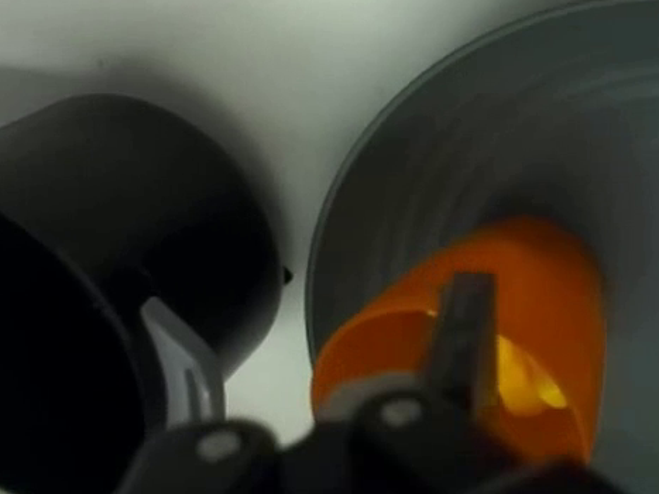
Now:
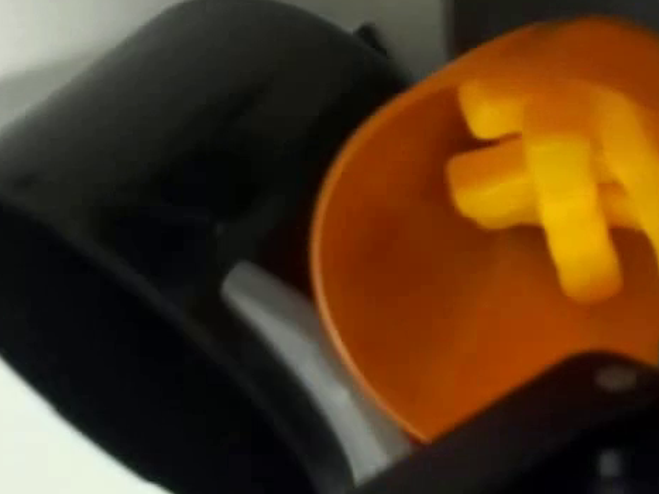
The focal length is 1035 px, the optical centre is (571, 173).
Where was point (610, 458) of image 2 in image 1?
on the gripper
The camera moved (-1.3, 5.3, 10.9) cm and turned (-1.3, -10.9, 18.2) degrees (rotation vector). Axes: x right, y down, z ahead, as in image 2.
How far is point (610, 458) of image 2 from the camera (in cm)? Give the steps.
Match in image 1: it moves with the camera, so can't triangulate
Depth by eye ~ 11.5 cm
